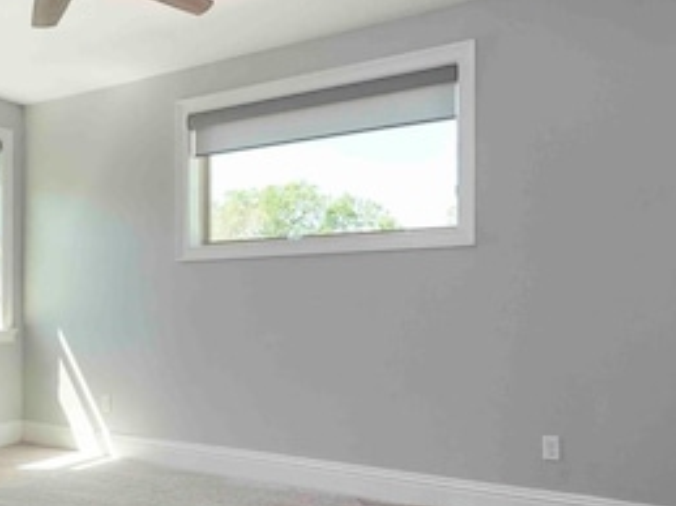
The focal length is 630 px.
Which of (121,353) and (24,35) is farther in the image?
(121,353)

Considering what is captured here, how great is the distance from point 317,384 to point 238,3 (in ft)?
6.85

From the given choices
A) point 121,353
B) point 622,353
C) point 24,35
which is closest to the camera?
point 622,353

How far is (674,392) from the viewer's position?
292 centimetres

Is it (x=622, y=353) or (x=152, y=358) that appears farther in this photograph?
(x=152, y=358)

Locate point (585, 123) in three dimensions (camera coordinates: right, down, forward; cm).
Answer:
(111, -56, 319)

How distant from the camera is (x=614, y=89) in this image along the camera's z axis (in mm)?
3160

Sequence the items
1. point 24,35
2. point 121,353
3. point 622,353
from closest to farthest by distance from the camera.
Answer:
point 622,353 < point 24,35 < point 121,353

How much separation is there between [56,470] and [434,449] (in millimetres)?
2370

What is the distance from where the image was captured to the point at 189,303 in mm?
4034

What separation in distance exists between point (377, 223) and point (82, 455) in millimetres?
2634

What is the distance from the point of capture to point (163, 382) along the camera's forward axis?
407 cm

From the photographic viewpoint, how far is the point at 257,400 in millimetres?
3768

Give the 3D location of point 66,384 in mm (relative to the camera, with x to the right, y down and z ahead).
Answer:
(-2054, 1001, 4432)

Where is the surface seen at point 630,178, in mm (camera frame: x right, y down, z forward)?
(1273, -302, 3091)

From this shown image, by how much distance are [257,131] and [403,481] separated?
225 cm

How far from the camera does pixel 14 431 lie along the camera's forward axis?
14.8ft

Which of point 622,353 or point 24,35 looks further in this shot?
point 24,35

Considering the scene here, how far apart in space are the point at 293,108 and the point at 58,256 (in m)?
2.14

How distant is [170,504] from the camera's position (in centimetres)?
317

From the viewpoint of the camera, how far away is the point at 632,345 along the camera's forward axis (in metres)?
3.01

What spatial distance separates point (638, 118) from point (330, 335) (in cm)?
181

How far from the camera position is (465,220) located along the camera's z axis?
3.36 m
